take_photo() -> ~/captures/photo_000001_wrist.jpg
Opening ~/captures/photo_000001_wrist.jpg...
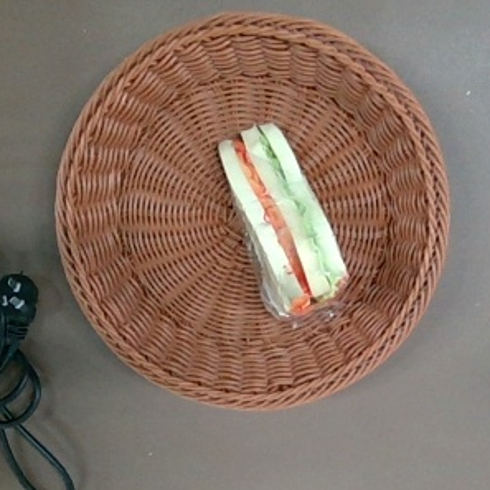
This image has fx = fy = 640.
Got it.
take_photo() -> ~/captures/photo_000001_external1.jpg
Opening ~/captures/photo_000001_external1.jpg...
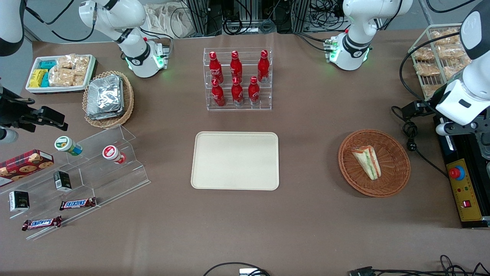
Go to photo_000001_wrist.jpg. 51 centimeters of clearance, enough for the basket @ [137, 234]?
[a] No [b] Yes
b

